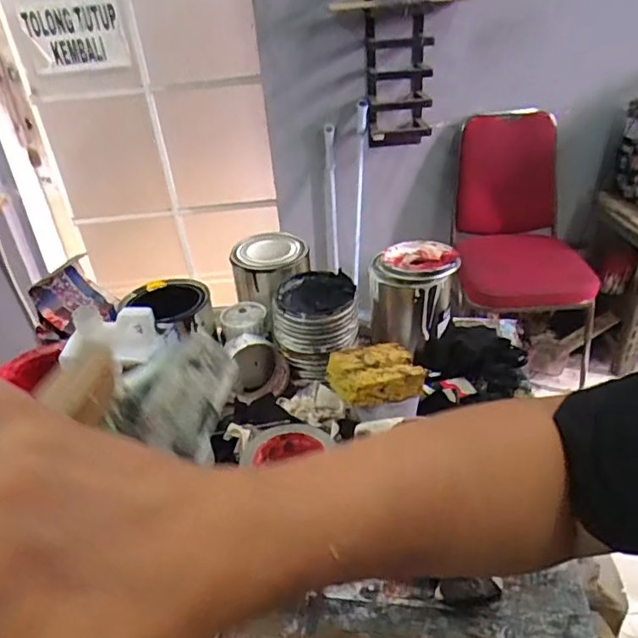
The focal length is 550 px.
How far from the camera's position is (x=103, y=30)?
6.173 feet

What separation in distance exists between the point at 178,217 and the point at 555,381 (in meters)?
1.60

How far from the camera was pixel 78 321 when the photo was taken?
0.49 metres

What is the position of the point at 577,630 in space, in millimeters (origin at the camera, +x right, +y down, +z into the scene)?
(219, 265, 464)

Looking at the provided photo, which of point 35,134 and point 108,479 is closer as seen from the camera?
point 108,479

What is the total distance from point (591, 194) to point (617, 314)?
19.41 inches

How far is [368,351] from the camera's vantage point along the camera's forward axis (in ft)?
2.12

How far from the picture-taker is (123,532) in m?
0.17

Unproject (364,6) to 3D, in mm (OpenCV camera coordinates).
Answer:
(141, -971, 1699)

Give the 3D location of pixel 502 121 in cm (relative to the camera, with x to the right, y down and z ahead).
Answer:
(63.7, -68.7, 190.2)

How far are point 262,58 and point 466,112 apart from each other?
778 millimetres

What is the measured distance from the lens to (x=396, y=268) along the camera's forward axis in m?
0.71

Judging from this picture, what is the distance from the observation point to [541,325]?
7.433 feet

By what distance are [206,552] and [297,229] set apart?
2.11 m

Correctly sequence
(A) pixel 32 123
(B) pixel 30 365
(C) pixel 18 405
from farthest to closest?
(A) pixel 32 123
(B) pixel 30 365
(C) pixel 18 405

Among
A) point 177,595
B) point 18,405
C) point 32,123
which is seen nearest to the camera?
point 177,595

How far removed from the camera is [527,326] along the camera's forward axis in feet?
7.42

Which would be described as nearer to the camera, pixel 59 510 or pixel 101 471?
pixel 59 510

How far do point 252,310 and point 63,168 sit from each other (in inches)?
71.14

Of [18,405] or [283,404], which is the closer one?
[18,405]

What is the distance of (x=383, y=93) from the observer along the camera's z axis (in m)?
1.76

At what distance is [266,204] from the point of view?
2179 mm

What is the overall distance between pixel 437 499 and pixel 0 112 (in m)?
2.19
